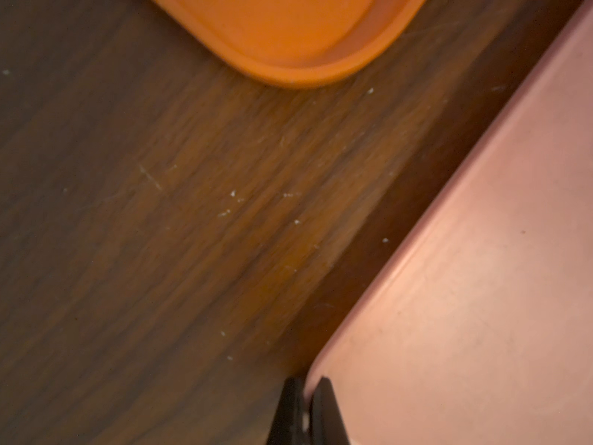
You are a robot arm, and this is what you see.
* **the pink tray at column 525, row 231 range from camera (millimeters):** 86
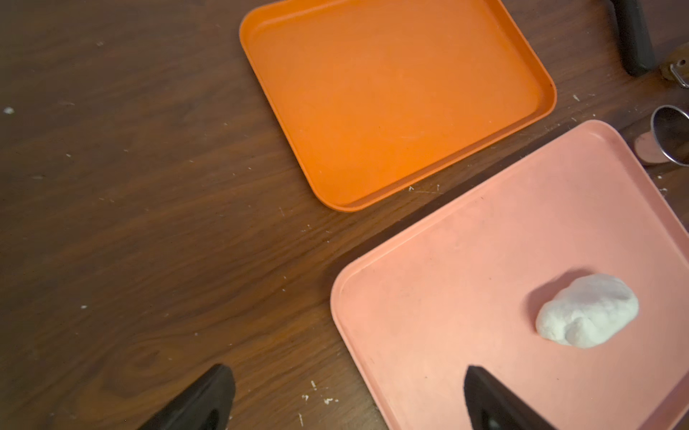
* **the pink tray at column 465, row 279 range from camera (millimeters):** 236
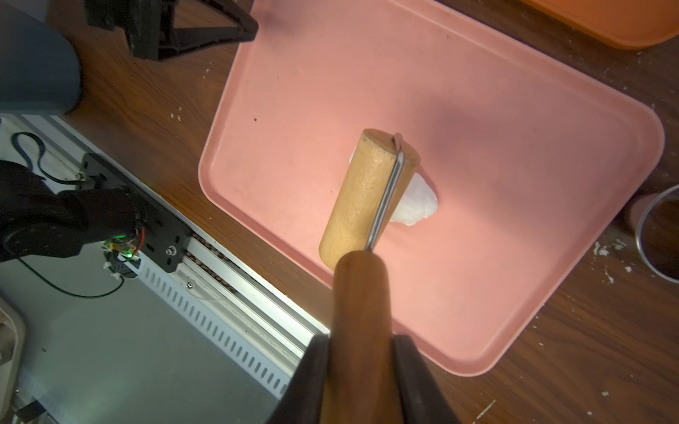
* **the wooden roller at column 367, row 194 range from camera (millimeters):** 117
